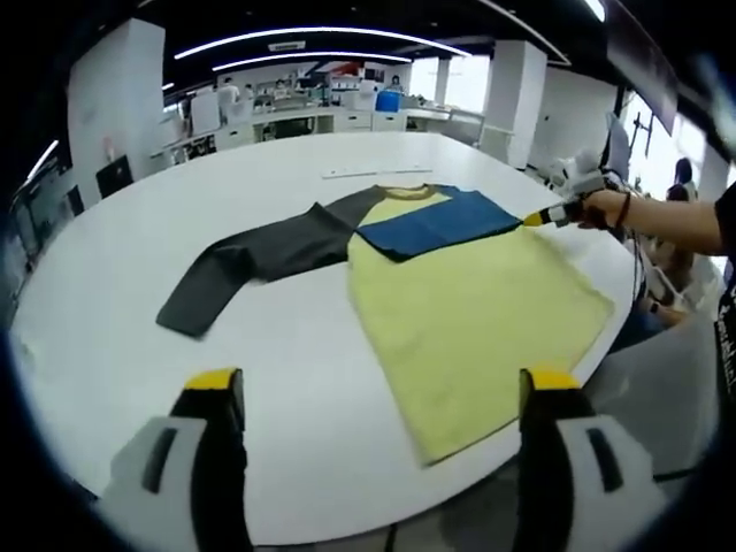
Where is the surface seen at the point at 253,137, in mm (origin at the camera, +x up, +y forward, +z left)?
(1261, 1804, 1170)

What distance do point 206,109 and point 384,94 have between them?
6.094 feet

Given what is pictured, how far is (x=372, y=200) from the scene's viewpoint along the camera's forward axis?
43.1 cm

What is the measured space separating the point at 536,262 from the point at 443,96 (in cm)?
658.7

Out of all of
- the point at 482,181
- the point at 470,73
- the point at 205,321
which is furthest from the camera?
the point at 470,73

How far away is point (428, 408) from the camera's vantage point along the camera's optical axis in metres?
0.17

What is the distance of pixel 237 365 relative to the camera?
0.18 m

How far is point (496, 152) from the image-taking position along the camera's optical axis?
11.742ft

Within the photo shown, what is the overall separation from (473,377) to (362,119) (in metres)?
2.56

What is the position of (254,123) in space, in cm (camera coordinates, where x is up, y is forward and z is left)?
(139.0, 174.9, 115.9)

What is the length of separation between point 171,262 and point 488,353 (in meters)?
0.45

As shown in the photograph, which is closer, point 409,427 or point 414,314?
point 409,427

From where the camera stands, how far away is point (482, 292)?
10.83 inches

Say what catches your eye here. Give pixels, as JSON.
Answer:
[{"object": "white table", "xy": [102, 286]}]

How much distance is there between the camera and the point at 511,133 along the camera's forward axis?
2952 millimetres

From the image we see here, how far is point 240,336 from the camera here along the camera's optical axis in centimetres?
20.9

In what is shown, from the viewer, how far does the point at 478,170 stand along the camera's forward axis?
2.226 feet

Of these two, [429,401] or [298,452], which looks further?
[429,401]
